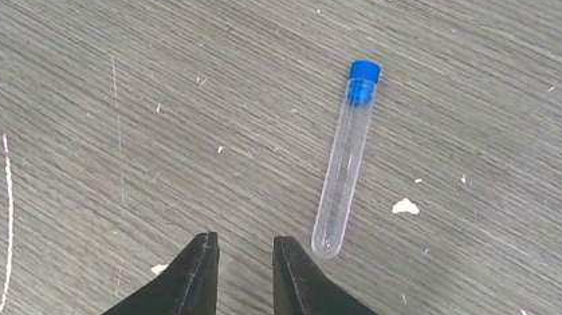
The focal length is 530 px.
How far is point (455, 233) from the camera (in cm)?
21.6
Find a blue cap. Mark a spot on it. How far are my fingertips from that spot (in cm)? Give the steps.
Where the fingertips would meet: at (243, 247), depth ≈ 14.9 cm
Blue cap: at (364, 74), depth ≈ 22.1 cm
Ahead = object depth - fingertip depth = 22.1 - 14.9 = 7.2 cm
Right of the fingertips ≈ 4.9 cm
Down from the fingertips ≈ -6.4 cm
Total distance = √(ahead² + right² + down²) = √(7.2² + 4.9² + (-6.4)²) = 10.8 cm
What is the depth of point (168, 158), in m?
0.234
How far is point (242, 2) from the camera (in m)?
0.246
